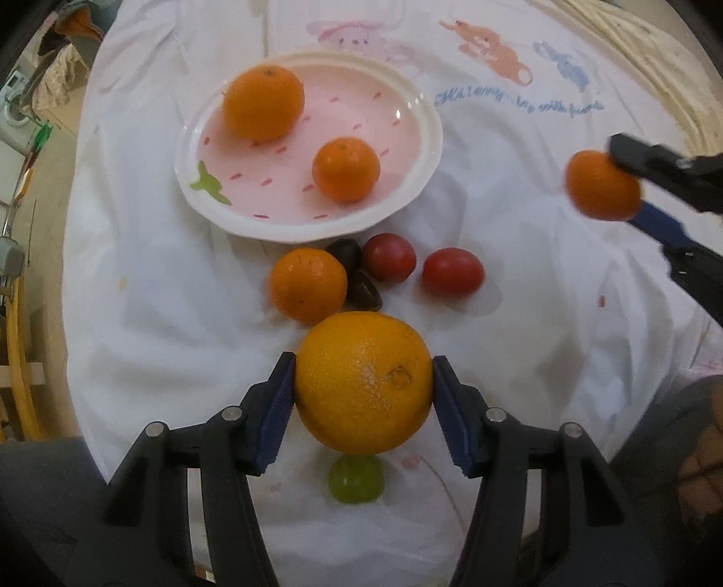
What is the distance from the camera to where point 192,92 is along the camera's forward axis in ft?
0.584

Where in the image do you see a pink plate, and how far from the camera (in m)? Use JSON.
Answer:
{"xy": [420, 135], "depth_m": 0.184}

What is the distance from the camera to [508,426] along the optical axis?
0.067m

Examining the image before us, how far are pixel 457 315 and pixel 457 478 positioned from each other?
10.7 cm

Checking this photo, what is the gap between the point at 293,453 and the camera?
138mm

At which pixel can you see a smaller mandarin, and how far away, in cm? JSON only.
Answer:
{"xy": [345, 169], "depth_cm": 15.4}

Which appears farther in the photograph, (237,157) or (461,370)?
(237,157)

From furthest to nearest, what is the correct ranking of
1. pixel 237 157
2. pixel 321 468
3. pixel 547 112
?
pixel 547 112 > pixel 237 157 > pixel 321 468

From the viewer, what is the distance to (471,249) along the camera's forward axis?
18.0 centimetres

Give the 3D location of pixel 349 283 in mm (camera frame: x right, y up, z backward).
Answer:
(-8, 4, -162)

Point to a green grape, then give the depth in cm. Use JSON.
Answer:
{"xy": [356, 478], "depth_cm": 12.3}

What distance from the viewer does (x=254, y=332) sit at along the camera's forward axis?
158 millimetres

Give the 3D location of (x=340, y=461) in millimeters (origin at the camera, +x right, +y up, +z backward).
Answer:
(-13, -96, -134)

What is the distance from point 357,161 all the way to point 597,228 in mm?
230

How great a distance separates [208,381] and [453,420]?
0.140 m

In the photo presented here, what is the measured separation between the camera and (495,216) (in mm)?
184

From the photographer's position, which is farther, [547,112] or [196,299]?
[547,112]

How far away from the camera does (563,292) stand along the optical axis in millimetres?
167

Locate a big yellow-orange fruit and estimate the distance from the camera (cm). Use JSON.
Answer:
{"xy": [363, 384], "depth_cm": 9.2}

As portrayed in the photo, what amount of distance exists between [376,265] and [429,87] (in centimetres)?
18.7

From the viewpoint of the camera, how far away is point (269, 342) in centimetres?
15.7
